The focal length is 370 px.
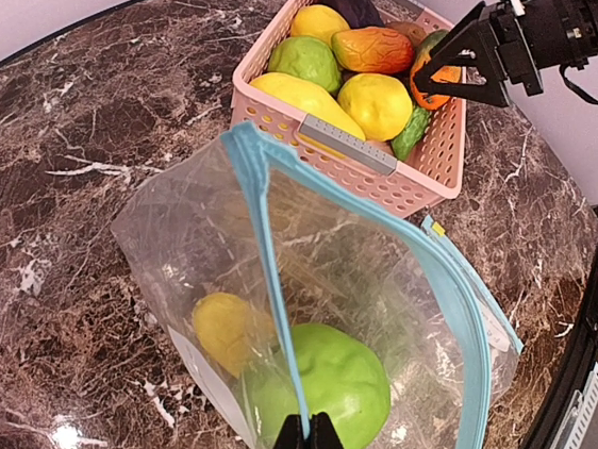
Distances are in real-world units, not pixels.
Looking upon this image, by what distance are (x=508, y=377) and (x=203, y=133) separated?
395mm

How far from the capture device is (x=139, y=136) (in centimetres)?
30.8

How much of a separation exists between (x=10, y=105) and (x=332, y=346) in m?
0.370

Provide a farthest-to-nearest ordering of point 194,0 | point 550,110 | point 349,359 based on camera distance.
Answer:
point 550,110 → point 194,0 → point 349,359

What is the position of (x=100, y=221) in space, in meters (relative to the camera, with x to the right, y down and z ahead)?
(-0.163, -0.003, 0.270)

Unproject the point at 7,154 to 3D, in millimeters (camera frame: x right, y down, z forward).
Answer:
(-269, -66, 259)

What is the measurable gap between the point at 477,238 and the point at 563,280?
185mm

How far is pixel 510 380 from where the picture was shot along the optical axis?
12.42 inches

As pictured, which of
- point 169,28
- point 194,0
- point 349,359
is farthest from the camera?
point 194,0

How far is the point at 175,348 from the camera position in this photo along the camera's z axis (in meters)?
0.255

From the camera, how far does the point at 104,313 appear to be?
0.246m

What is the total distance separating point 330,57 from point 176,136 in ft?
0.537

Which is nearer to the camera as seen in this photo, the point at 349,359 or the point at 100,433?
the point at 349,359

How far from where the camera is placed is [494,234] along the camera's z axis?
0.403m

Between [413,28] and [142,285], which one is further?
[413,28]

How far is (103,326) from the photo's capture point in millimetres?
243

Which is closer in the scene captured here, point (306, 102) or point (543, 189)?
point (306, 102)

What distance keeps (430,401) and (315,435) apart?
10.30 inches

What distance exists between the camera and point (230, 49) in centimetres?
38.0

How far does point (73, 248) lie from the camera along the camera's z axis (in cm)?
25.5

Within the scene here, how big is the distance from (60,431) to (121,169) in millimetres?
222

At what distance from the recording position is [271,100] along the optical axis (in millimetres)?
261

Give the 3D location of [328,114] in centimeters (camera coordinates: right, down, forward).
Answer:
(2.4, -9.2, 29.7)
